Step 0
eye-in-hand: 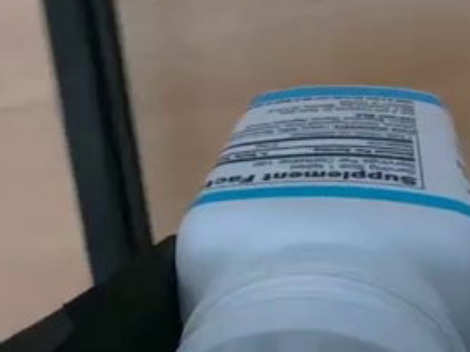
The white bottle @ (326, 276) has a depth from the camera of 6.5 cm.
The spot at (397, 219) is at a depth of 7.2 cm.
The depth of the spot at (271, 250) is 7.3 cm.
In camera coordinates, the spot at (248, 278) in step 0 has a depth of 7.0 cm.
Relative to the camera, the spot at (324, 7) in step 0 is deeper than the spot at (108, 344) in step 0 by 8.4 cm.
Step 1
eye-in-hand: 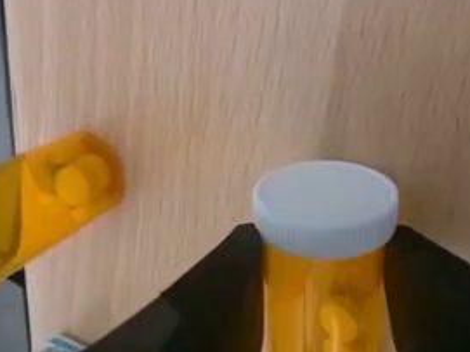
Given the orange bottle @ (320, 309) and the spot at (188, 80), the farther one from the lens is the spot at (188, 80).
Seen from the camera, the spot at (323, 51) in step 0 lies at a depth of 15.2 cm.
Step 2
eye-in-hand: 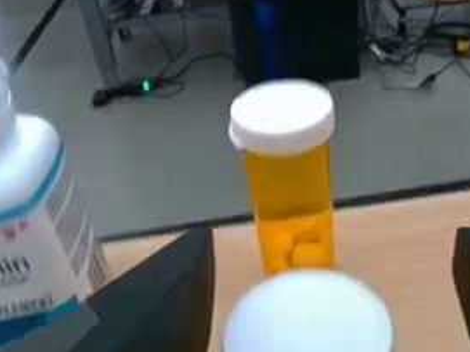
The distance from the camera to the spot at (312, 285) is 9.1 cm.
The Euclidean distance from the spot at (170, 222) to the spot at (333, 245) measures 161.7 cm.
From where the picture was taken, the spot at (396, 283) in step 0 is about 6.6 cm away.
